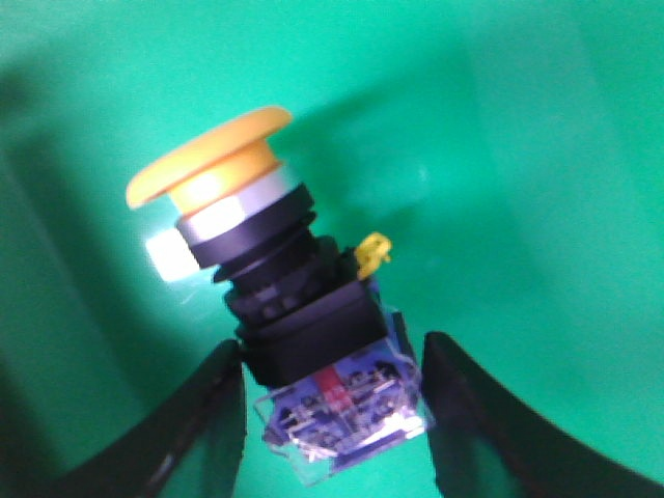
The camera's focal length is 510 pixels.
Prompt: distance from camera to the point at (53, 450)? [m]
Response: Estimated at 0.159m.

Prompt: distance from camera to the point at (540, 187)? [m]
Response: I'd say 0.158m.

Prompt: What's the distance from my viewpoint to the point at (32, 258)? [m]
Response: The point at (32, 258) sits about 0.159m away.

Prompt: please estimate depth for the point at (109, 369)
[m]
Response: Maybe 0.164m.

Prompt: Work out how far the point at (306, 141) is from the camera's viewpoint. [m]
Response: Estimated at 0.158m.

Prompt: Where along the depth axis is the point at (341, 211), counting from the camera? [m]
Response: Roughly 0.161m.

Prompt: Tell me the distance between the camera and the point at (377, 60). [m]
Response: About 0.154m from the camera.

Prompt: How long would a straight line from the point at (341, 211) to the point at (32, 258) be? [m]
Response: Roughly 0.097m.

